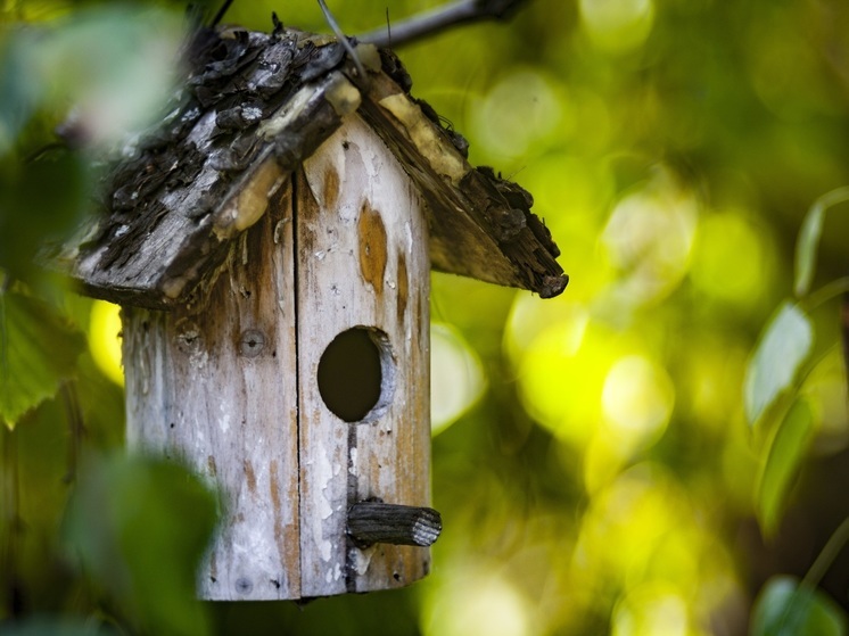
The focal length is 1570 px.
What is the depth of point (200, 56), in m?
0.624
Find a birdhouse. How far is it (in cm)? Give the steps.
Location: (297, 300)
Endpoints: (297, 32), (302, 596)
Apparent size = sqrt((302 - 297)^2 + (596 - 32)^2) = 564 px
Actual size: about 20.9 cm
Depth = focal length * actual size / apparent size = 1570 * 20.9 / 564 = 58.2 cm
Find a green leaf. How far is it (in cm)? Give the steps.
Location: (783, 463)
Endpoints: (764, 533), (804, 398)
Apparent size = sqrt((804 - 764)^2 + (533 - 398)^2) = 141 px
Actual size: about 5.5 cm
Depth = focal length * actual size / apparent size = 1570 * 5.5 / 141 = 61.2 cm
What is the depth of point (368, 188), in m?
0.590
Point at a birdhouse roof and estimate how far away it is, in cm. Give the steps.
Location: (261, 153)
Endpoints: (110, 170), (524, 190)
Apparent size = sqrt((524 - 110)^2 + (190 - 170)^2) = 414 px
Actual size: about 15.1 cm
Depth = focal length * actual size / apparent size = 1570 * 15.1 / 414 = 57.3 cm
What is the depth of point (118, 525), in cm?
37.5
